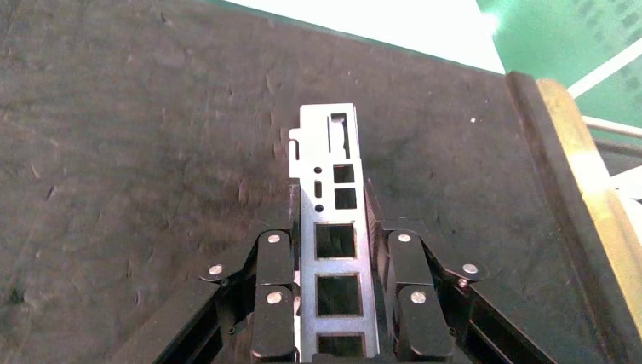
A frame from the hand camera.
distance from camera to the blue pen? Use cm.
not in frame
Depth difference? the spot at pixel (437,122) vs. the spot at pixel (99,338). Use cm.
12 cm
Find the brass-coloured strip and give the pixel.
(599,211)
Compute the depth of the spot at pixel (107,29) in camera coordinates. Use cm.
18 cm
